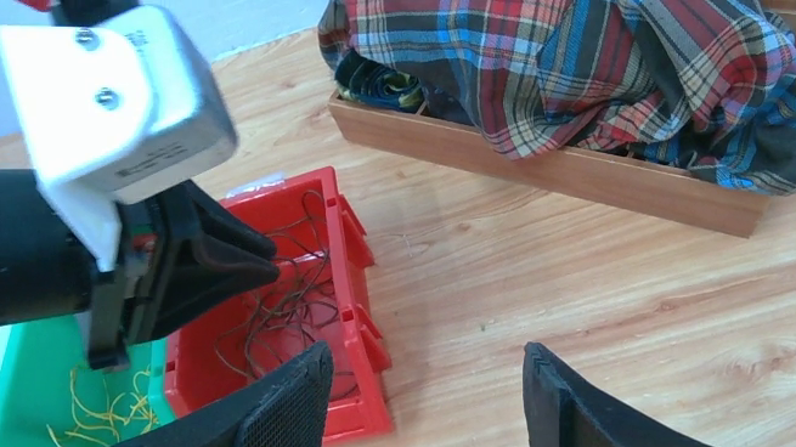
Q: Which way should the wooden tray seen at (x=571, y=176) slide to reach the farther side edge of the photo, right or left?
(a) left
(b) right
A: a
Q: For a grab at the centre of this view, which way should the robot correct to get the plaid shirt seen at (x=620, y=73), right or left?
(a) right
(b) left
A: a
